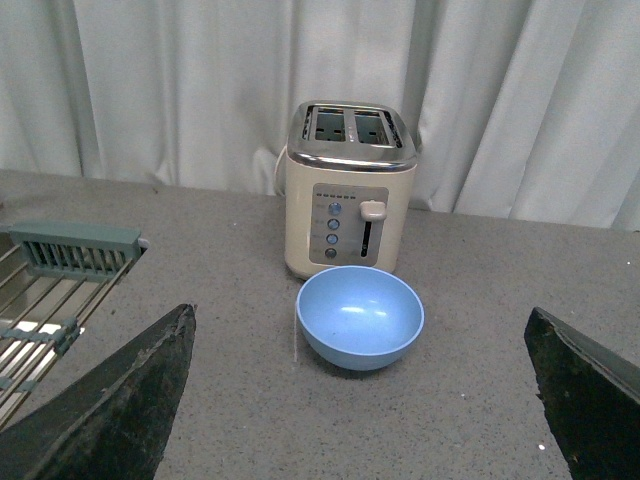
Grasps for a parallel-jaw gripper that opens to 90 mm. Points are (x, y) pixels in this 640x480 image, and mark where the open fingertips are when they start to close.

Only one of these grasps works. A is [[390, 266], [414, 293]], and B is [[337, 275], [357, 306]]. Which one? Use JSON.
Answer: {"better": "B", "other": "misses"}

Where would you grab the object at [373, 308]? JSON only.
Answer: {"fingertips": [[363, 333], [429, 337]]}

